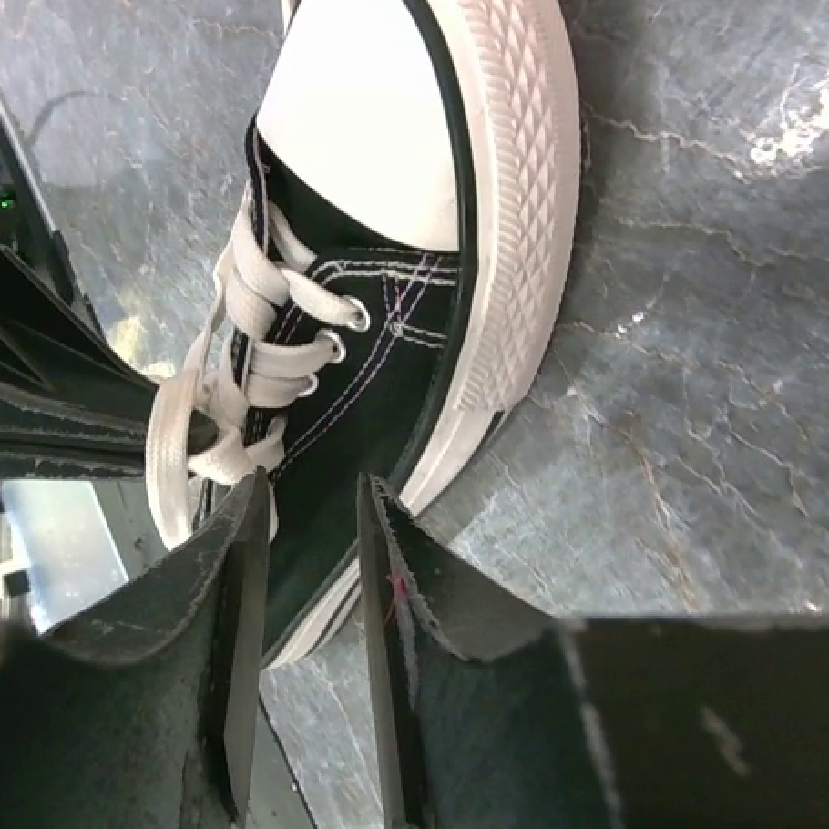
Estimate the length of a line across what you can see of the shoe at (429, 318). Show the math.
Real span ≈ 7.8 cm
Edges: (226, 249), (540, 356)
Apparent span = √((540 - 226)² + (356 - 249)²) = 332 px
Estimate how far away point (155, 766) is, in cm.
5.8
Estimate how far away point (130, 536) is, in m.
0.456
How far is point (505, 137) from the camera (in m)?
0.128
